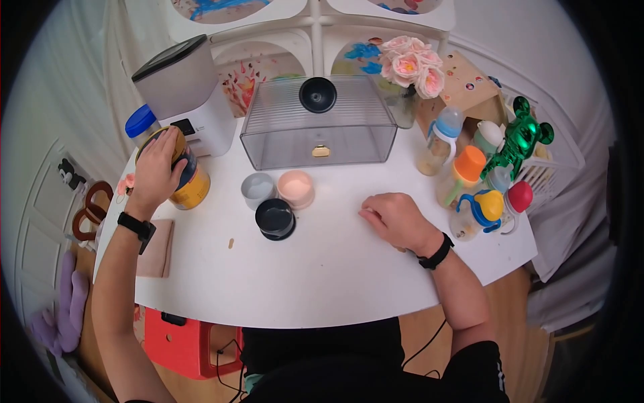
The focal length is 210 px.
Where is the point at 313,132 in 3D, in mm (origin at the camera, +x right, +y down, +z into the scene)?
(15, -166, 545)

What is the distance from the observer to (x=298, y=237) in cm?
40.3

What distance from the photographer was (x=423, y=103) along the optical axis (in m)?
0.528

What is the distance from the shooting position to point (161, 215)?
44.9 cm

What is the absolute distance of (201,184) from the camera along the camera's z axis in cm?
44.4

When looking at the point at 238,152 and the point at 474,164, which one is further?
the point at 238,152

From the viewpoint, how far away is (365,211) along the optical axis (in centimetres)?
35.4

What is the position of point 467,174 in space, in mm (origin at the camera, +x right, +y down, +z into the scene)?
(316, -38, 317)

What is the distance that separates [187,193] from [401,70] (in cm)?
56.4

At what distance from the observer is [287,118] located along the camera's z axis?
55.5 cm

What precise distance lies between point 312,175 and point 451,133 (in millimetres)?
329

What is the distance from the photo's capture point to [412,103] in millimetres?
483

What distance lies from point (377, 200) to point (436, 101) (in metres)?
0.384

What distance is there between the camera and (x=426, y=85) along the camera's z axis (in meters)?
0.358

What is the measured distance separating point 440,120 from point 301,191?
1.097 feet

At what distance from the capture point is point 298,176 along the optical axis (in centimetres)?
43.0

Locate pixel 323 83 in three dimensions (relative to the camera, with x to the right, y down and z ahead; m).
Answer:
(0.032, -0.227, 0.384)

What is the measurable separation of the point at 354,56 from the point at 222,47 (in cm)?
46.4

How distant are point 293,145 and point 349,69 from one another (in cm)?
39.3
